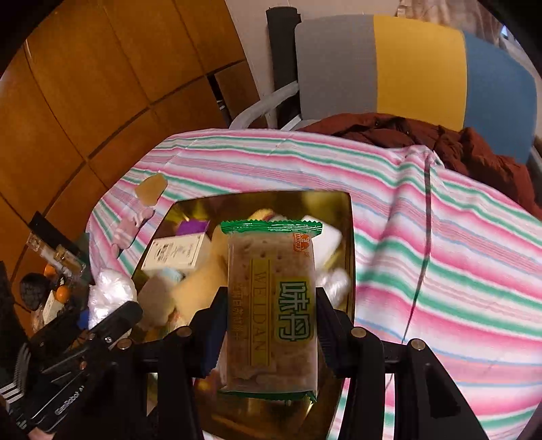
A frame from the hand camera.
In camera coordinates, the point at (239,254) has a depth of 4 in.
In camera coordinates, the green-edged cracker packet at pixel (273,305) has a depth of 4 in.
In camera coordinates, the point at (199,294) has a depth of 8 in.
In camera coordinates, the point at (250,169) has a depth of 15 in.
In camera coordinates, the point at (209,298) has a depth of 8 in.
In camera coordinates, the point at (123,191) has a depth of 22 in.
